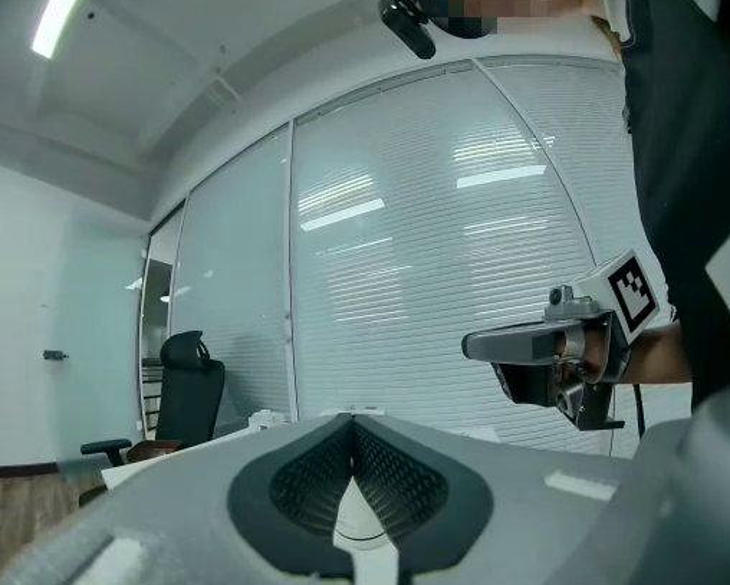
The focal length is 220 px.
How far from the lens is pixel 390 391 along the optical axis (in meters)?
0.659

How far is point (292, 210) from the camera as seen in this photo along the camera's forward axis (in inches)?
37.52

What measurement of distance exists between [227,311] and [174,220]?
152.4cm

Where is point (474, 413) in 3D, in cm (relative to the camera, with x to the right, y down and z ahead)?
(33.8, 35.8, 56.5)

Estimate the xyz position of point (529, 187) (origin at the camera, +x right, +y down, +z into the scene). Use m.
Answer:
(0.588, -0.382, 0.648)

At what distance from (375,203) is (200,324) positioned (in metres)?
1.128

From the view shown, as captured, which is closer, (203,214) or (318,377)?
(318,377)

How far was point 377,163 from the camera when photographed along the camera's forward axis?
0.865m

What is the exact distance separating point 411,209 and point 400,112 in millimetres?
580

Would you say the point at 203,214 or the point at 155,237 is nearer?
the point at 203,214

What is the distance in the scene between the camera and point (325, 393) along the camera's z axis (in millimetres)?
724

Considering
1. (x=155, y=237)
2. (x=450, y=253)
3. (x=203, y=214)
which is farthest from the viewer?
(x=155, y=237)

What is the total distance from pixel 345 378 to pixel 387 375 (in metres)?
0.149

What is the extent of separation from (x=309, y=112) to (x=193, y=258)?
1.181 metres

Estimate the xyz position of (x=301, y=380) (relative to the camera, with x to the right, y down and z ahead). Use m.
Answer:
(-0.242, 0.334, 0.762)

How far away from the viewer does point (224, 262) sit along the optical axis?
3.448 ft

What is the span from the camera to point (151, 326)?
5.332 feet

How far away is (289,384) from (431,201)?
86.0 centimetres

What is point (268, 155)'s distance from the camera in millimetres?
1137

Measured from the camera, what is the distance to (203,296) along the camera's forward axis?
1.069 m

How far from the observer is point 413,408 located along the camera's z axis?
62.5 cm

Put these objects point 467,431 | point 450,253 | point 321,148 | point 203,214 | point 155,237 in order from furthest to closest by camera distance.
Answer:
point 155,237 > point 203,214 > point 321,148 > point 450,253 > point 467,431

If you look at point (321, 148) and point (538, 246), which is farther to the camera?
point (321, 148)
